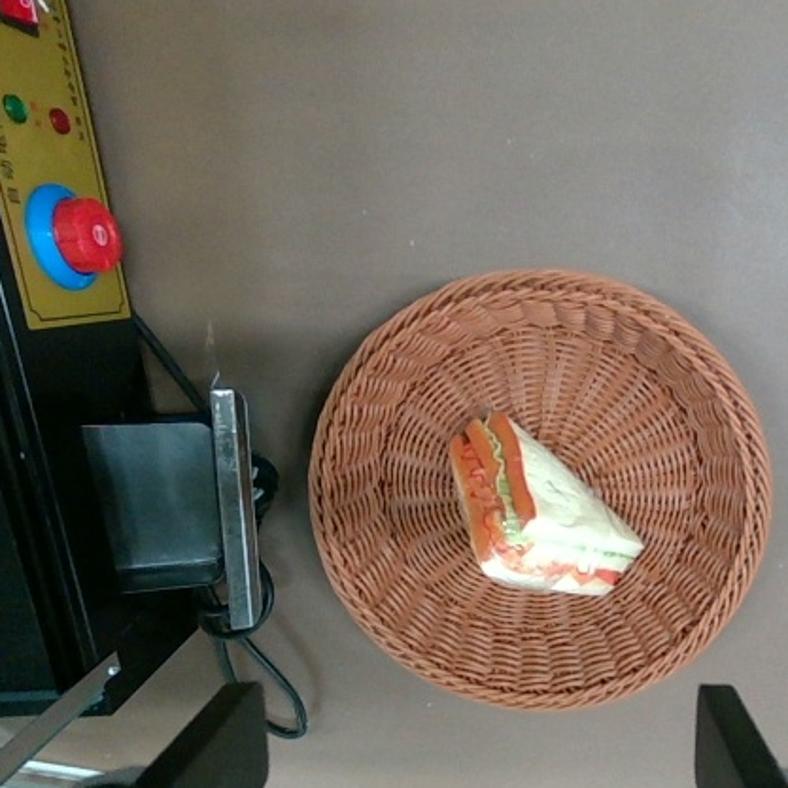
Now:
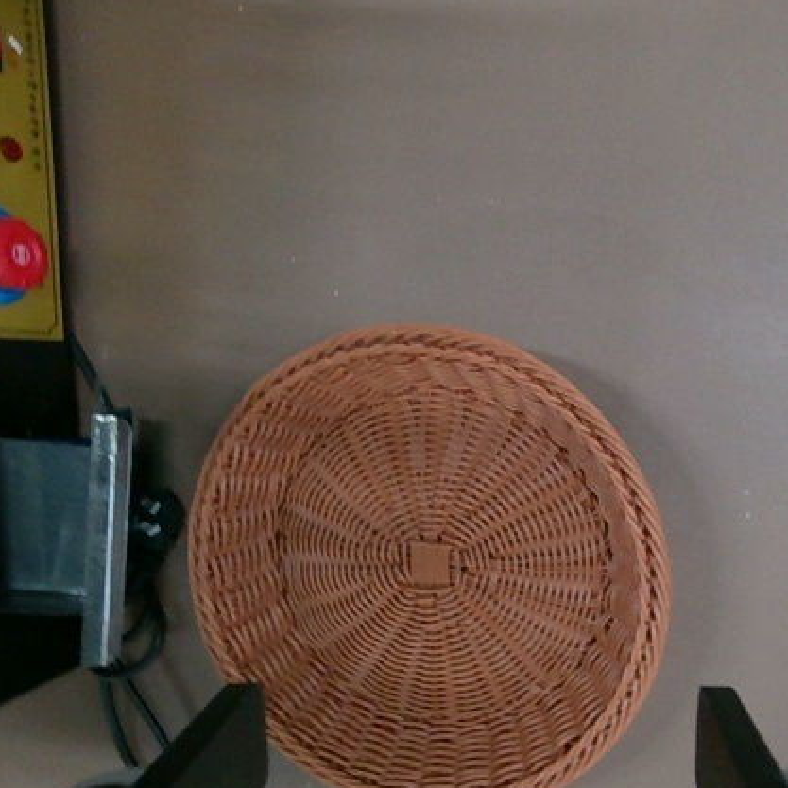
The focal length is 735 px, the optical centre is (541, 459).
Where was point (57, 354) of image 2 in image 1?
[128, 332]
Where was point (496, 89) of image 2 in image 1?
[557, 27]
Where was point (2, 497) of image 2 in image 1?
[119, 482]
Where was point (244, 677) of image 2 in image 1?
[377, 617]
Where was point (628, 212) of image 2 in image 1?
[694, 142]
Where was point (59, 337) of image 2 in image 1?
[127, 314]
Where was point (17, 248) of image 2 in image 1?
[96, 229]
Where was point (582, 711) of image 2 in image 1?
[693, 599]
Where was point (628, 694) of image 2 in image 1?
[739, 578]
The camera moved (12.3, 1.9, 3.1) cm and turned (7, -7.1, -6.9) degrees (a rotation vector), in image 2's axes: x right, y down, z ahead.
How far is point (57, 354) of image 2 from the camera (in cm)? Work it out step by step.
In image 1: (128, 332)
Lens distortion: small
Corrected for the turn = (128, 332) rotated by (-7, 7.1, 6.9) degrees = (257, 388)
Shift in x = 257 − 57 = 200 px
Pixels from centre = 257 − 541 = -284 px
Depth = (focal length × move right − pixels from centre × move ahead) ÷ shift = (735 × 12.3 − (-284) × 3.1) ÷ 200 = (9040.5 − (-880.4)) ÷ 200 = 9920.9 ÷ 200 = 49.6 cm
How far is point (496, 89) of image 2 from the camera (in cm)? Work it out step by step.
In image 1: (557, 27)
Lens distortion: small
Corrected for the turn = (557, 27) rotated by (-7, 7.1, 6.9) degrees = (689, 145)
Shift in x = 689 − 496 = 193 px
Pixels from centre = 689 − 541 = 148 px
Depth = (focal length × move right − pixels from centre × move ahead) ÷ shift = (735 × 12.3 − 148 × 3.1) ÷ 193 = (9040.5 − 458.8) ÷ 193 = 8581.7 ÷ 193 = 44.5 cm
